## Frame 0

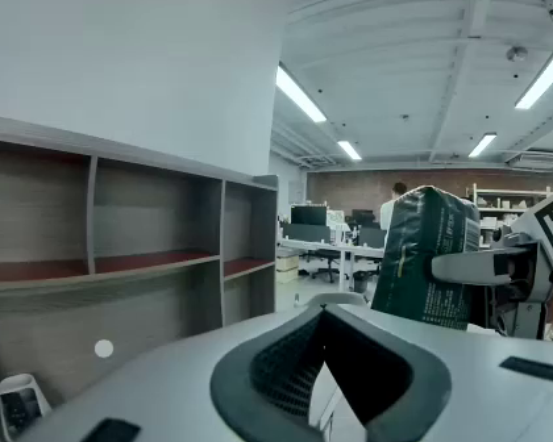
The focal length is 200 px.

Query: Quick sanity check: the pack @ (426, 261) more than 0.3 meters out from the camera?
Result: No.
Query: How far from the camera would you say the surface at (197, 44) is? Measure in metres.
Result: Approximately 0.53 meters.
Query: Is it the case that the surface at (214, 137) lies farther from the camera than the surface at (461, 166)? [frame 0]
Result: No.
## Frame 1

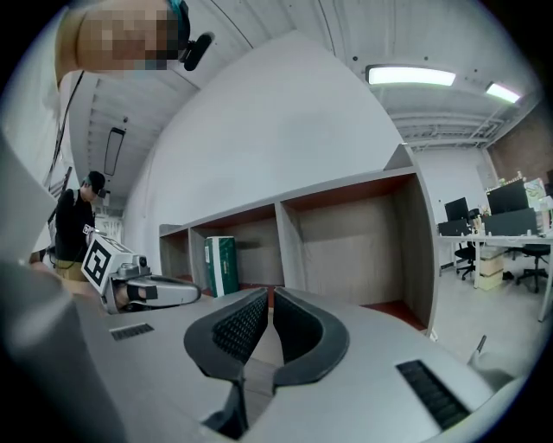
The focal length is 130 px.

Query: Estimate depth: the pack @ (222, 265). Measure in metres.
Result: Approximately 0.32 meters.
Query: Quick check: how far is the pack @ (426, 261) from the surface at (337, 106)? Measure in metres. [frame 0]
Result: Approximately 3.32 meters.
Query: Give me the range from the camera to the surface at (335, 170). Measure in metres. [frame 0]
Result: Approximately 4.81 meters.
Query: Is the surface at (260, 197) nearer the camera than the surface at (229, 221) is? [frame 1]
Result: No.
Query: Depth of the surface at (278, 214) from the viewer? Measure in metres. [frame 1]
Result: Approximately 0.24 meters.
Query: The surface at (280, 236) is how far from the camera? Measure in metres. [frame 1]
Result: Approximately 0.24 meters.
